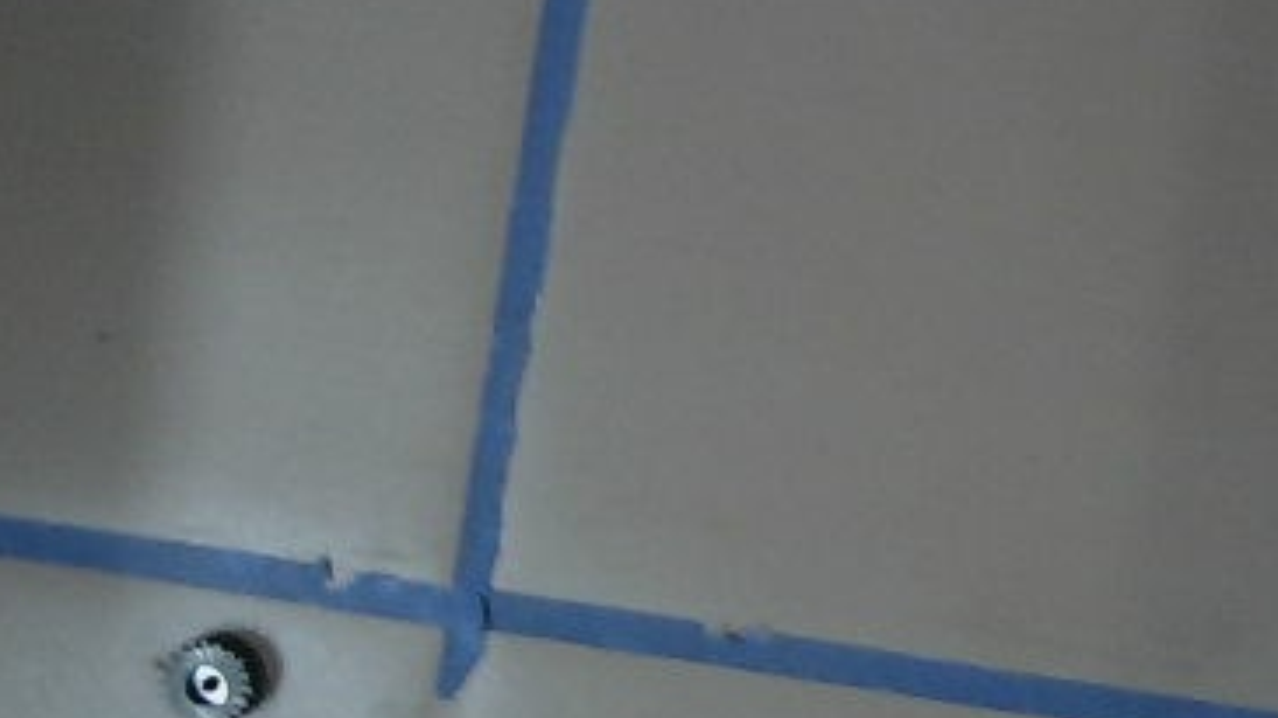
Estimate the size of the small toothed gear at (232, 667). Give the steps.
Physical size ≈ 2.4 cm
Endpoints: (180, 703), (262, 648)
Apparent size = √((262 - 180)² + (703 - 648)²) = 99 px
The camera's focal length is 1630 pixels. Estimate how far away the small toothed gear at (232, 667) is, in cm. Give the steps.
Depth = focal length · physical size / apparent size = 1630 · 2.4 / 99 = 39.5 cm
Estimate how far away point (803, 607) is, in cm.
37.9
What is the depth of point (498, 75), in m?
0.367
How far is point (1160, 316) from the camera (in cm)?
37.1
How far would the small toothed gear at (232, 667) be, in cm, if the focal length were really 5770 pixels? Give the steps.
Depth = focal length · physical size / apparent size = 5770 · 2.4 / 99 = 139.9 cm
